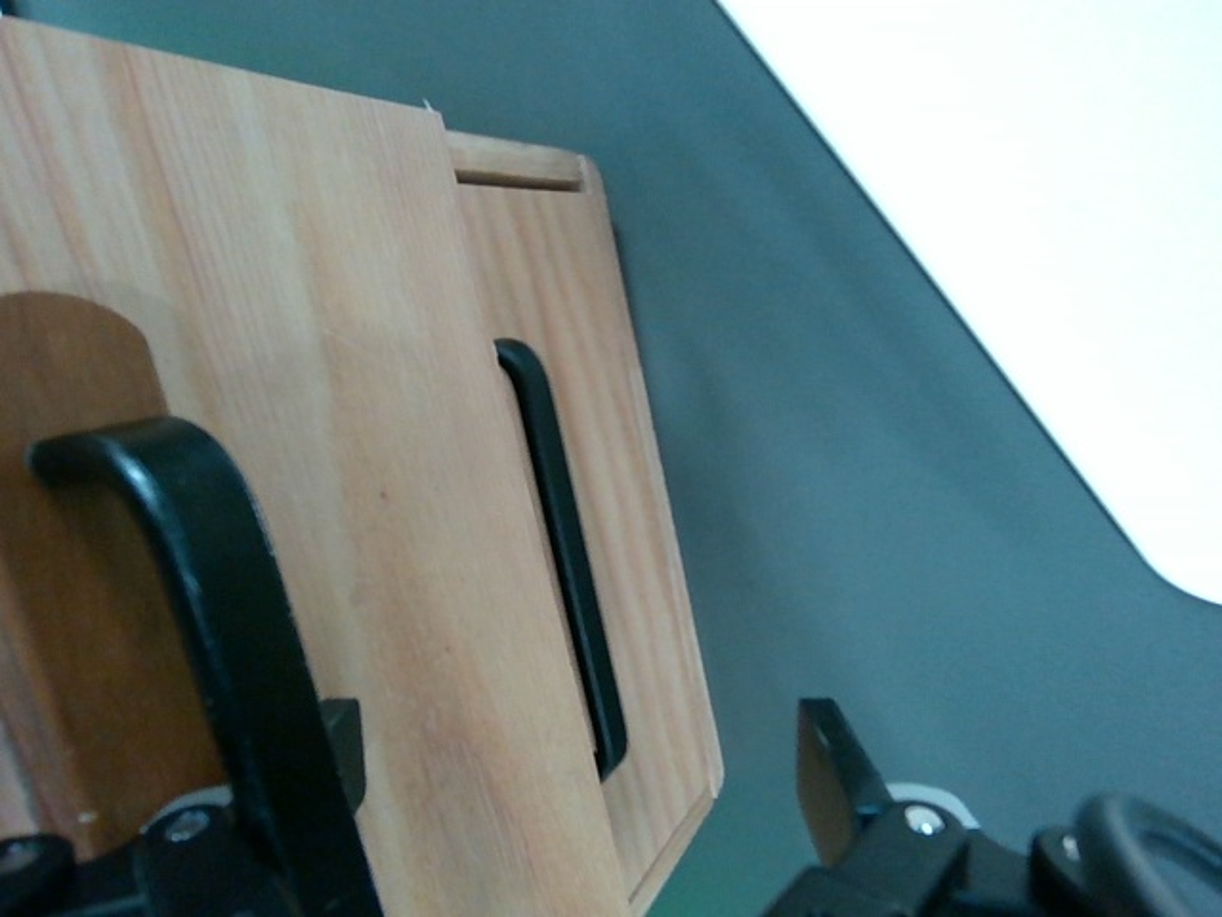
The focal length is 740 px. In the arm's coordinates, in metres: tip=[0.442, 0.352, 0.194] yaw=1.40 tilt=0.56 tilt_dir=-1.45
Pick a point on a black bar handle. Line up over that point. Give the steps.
Black bar handle: pixel (172, 472)
Spot straight below the gripper: (574, 711)
Offset right in the image ≈ -0.019 m
Offset up in the image ≈ 0.068 m
Image right, in the arm's axes = (cos(yaw), sin(yaw)) = (cos(1.40), sin(1.40)) = (0.170, 0.985)
Image up, in the arm's axes = (-sin(yaw), cos(yaw)) = (-0.985, 0.170)
Move = offset right × image right + offset up × image up = -0.019 × (0.170, 0.985) + 0.068 × (-0.985, 0.170) = (-0.070, -0.007) m
Goal = tip + move = (0.442, 0.352) + (-0.070, -0.007) = (0.372, 0.345) m
Length of the move = √((-0.070)² + (-0.007)²) = 0.070 m
Lined up to begin with (within 0.02 m)? 0.070 ≥ 0.02, so no
